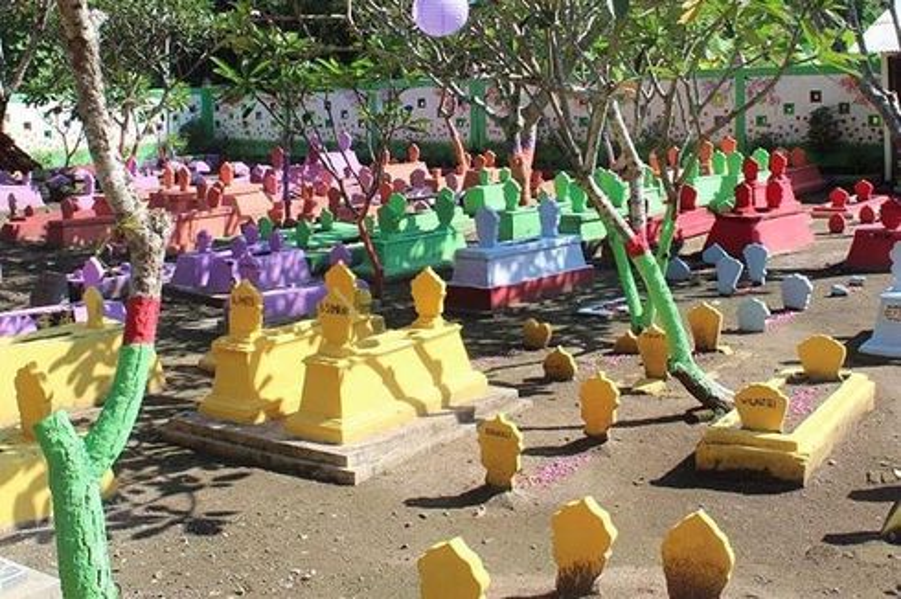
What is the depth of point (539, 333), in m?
10.773
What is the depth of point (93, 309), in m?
9.797
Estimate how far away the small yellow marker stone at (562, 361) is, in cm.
965.6
